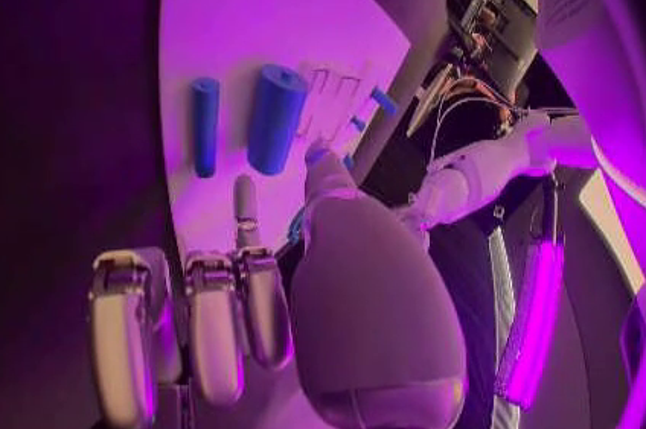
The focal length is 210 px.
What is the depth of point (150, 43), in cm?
6.3
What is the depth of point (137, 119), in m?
0.081
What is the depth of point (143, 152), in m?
0.095
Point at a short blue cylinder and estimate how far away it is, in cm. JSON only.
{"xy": [282, 93], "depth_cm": 11.1}
